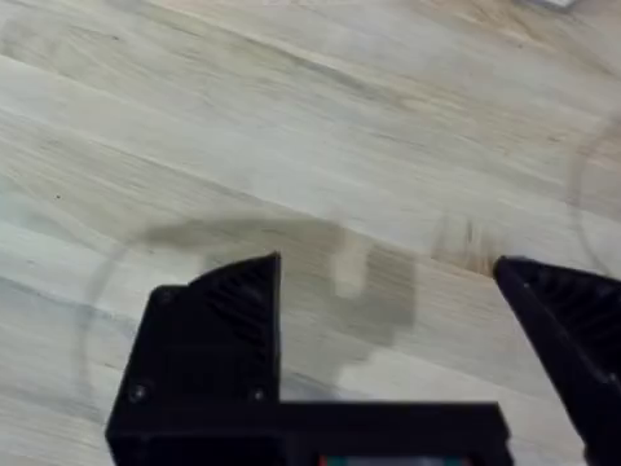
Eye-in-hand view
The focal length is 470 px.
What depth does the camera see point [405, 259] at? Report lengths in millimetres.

442 mm.

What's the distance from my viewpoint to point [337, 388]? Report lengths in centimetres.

42.4 cm.

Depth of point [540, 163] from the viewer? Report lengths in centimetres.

46.7 cm.

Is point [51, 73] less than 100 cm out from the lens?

Yes.

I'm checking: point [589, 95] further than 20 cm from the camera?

Yes.

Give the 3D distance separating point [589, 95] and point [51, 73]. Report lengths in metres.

0.511 m.

